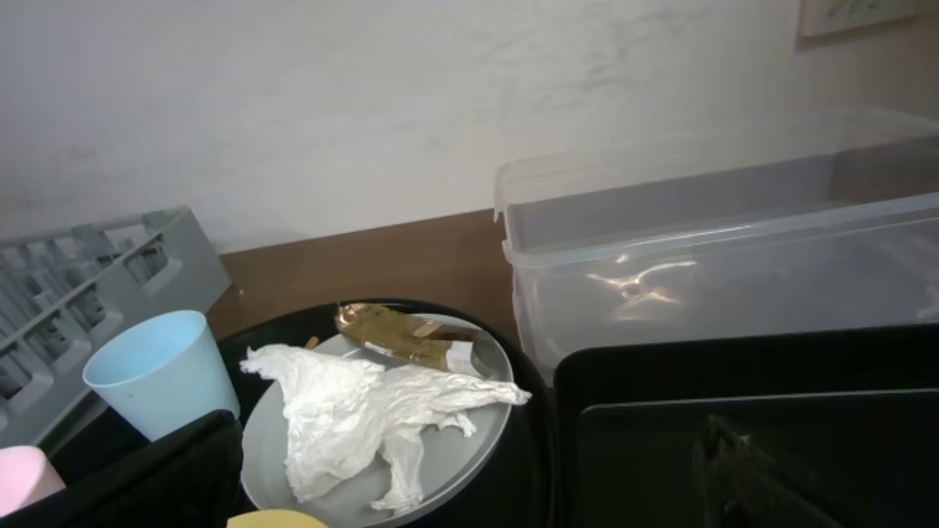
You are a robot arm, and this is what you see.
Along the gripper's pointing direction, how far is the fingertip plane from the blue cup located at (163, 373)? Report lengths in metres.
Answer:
0.167 metres
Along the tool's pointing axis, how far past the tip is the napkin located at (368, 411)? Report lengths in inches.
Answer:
7.3 inches
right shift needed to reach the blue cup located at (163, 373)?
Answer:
no
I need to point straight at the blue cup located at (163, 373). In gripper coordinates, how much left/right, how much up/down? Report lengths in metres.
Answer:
left by 0.190 metres, down by 0.115 metres
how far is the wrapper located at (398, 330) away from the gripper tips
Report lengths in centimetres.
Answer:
27.3 centimetres
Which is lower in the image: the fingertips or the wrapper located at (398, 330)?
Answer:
the fingertips
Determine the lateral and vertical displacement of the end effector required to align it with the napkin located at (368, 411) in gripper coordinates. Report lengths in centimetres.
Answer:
left by 6.8 centimetres, down by 16.0 centimetres
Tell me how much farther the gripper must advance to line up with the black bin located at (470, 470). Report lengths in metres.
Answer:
0.127 metres
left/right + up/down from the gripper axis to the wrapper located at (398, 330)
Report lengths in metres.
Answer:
left by 0.053 metres, down by 0.127 metres
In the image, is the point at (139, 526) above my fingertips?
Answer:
no
